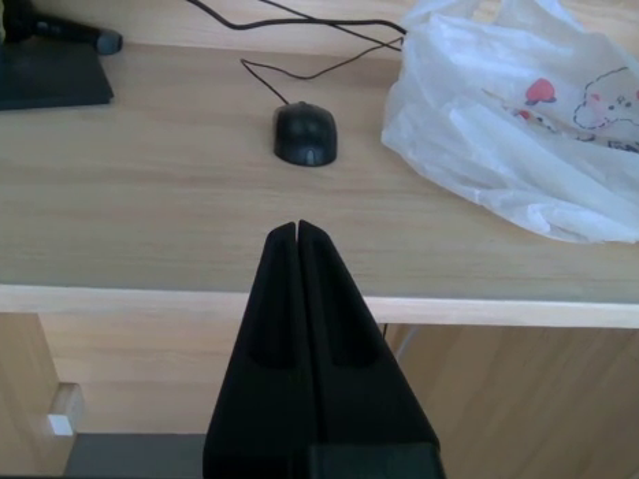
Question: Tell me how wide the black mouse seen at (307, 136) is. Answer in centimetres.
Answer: 4.8

